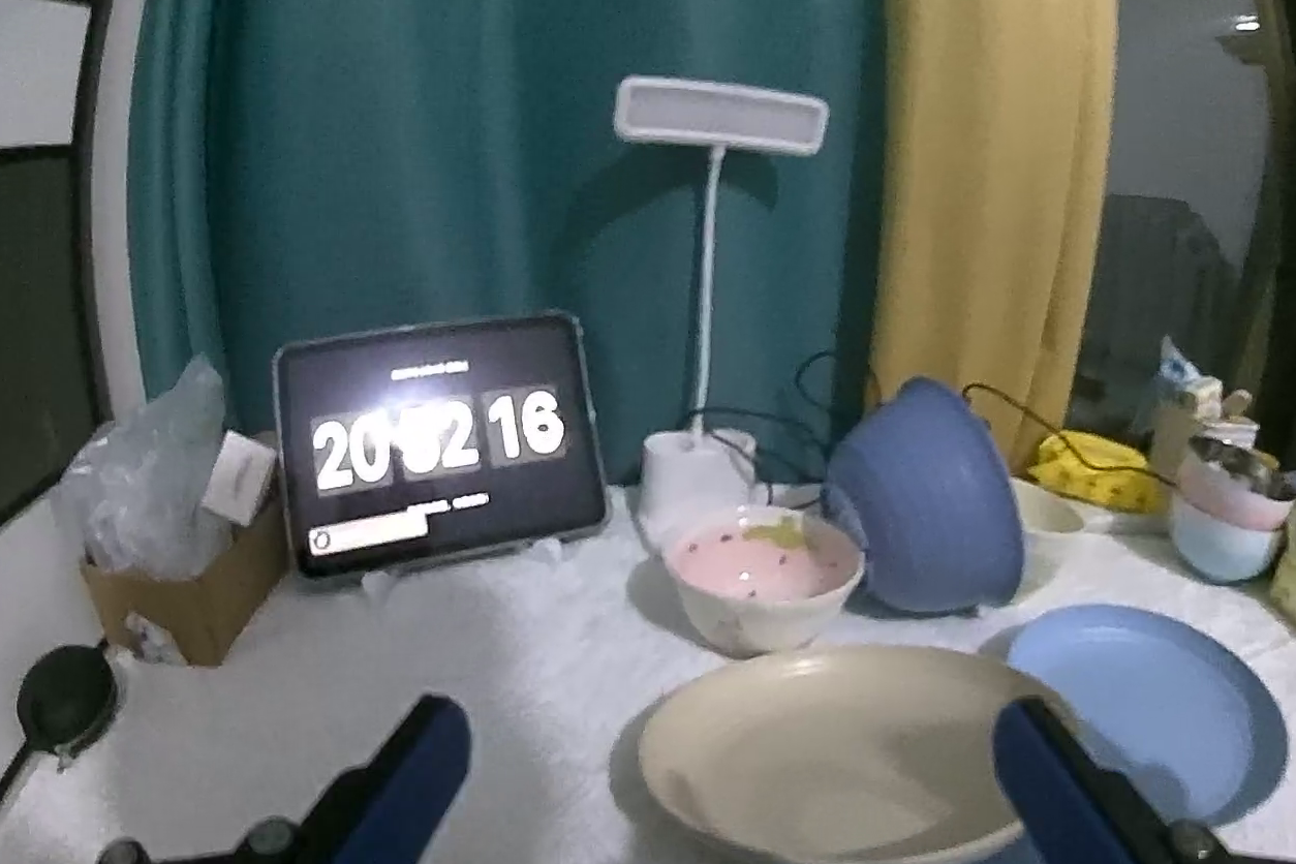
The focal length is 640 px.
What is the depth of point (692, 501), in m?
0.50
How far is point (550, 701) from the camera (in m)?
0.33
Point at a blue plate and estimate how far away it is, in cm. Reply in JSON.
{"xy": [1174, 709], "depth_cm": 30.7}
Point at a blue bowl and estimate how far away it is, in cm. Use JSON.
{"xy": [916, 486], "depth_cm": 35.0}
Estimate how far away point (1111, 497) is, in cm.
53.0
